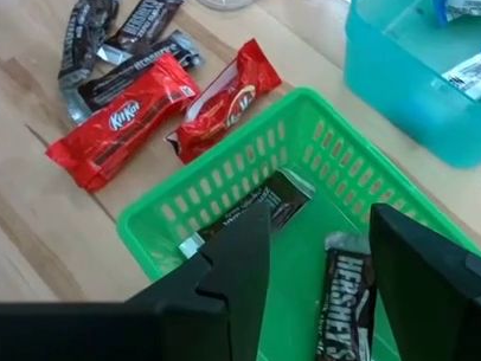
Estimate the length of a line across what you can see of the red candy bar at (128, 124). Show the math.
Real span ≈ 9.1 cm
Endpoints: (69, 172), (189, 76)
Span in the image = √((189 − 69)² + (172 − 76)²) = 154 px
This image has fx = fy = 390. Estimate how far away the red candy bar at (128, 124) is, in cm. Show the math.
Depth = focal length × real span ÷ span in the image = 390 × 9.1 ÷ 154 = 23.0 cm
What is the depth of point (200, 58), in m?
0.27
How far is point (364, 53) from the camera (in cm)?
22.9
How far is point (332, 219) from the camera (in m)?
0.23
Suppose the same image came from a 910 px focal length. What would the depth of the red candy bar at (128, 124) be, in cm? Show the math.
Depth = focal length × real span ÷ span in the image = 910 × 9.1 ÷ 154 = 53.8 cm
